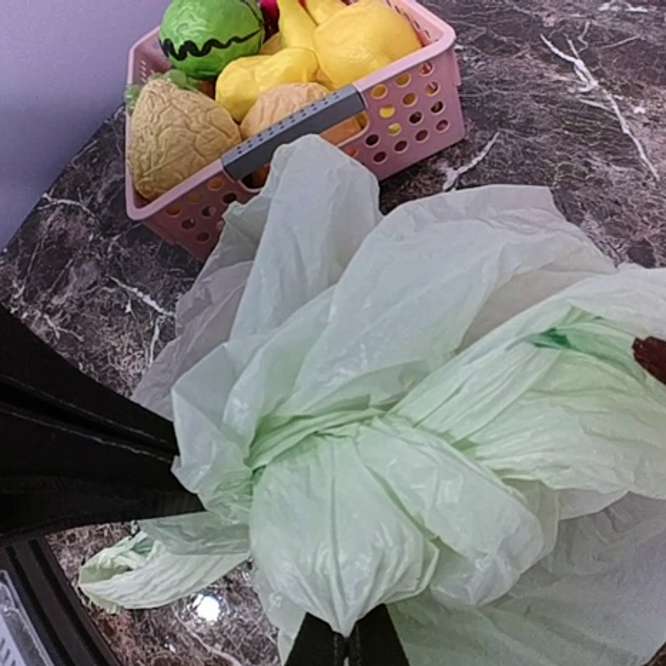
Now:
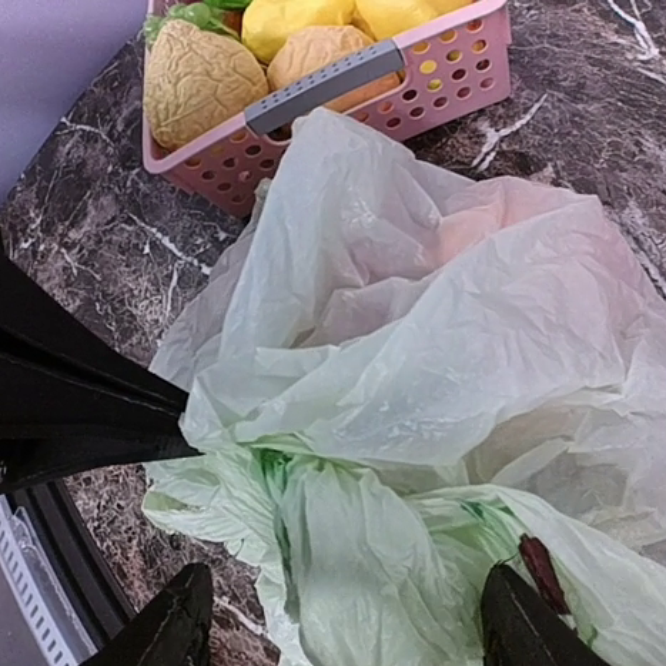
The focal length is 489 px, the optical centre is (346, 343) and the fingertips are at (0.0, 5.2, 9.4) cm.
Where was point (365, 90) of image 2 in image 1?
[331, 135]
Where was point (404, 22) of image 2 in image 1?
[362, 72]
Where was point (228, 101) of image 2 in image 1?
[206, 151]
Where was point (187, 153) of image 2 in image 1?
[168, 199]
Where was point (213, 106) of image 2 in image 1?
[192, 155]
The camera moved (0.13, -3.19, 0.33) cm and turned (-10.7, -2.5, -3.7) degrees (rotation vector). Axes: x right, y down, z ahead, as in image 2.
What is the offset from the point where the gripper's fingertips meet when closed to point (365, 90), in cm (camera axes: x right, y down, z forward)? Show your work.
Match in image 1: (331, 135)
Lens distortion: too large to triangulate
Depth by eye ≈ 22.6 cm
Right of the camera ≈ 1.0 cm
Down from the camera ≈ -12.8 cm
From the fingertips = (right, down, depth) − fingertips = (1.0, -12.8, 22.6) − (0.0, 5.2, 9.4) = (1.0, -18.0, 13.2) cm
Between the fingers? no
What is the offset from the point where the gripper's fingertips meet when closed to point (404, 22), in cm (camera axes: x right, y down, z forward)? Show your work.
Match in image 1: (362, 72)
Lens distortion: too large to triangulate
Depth by eye ≈ 21.0 cm
Right of the camera ≈ 2.9 cm
Down from the camera ≈ -16.3 cm
From the fingertips = (right, down, depth) − fingertips = (2.9, -16.3, 21.0) − (0.0, 5.2, 9.4) = (2.9, -21.5, 11.6) cm
Between the fingers? no
